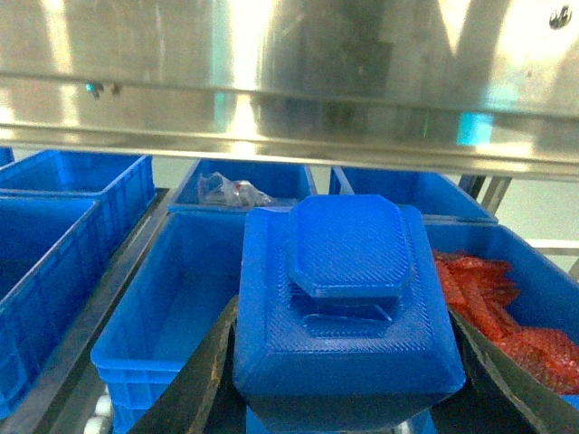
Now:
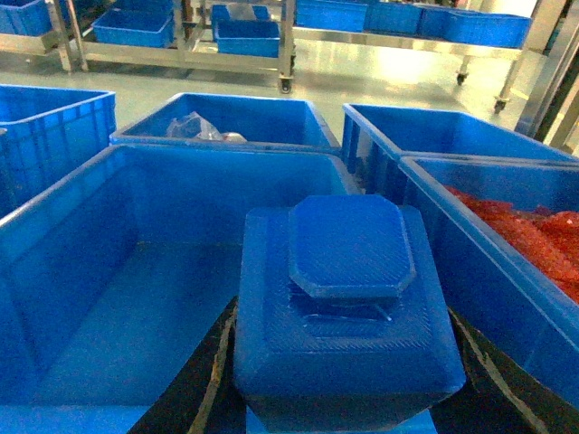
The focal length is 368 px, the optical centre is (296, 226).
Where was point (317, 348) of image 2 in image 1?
moved
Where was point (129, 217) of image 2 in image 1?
[180, 258]
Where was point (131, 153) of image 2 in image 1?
[183, 217]
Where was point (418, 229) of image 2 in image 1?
on the gripper
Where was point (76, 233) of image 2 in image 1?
[160, 275]
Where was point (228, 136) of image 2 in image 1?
[240, 184]
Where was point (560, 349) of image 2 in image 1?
hidden
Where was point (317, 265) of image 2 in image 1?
moved
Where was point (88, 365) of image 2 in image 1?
[169, 353]
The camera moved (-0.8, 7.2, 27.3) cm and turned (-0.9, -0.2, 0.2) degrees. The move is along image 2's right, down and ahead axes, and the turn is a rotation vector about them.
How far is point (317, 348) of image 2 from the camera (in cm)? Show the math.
Same point in image 1: it moved, so can't triangulate
Depth by eye ≈ 6.4 cm
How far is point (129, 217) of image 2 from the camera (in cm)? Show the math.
Same point in image 1: (180, 258)
Lens distortion: small
With the camera's turn undone = (180, 258) rotated by (0.9, 0.2, -0.2) degrees = (182, 253)
Disparity in x = 182 − 129 = 53 px
Pixels from centre = 182 − 296 = -114 px
Depth = (focal length × move right − pixels from centre × move ahead) ÷ disparity = (368 × (-0.8) − (-114) × 27.3) ÷ 53 = (-294.4 − (-3112.2)) ÷ 53 = 2817.8 ÷ 53 = 53.2 cm
